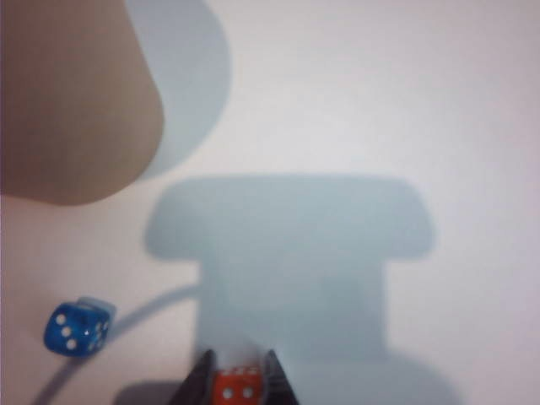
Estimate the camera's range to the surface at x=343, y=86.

Maybe 12.6 centimetres.

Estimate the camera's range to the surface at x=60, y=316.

Maybe 10.1 centimetres.

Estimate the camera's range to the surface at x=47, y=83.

Maybe 6.1 centimetres.

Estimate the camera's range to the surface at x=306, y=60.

Maybe 12.8 centimetres.

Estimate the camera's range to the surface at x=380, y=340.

Maybe 11.0 centimetres.

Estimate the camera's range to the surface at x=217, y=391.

Maybe 9.5 centimetres.

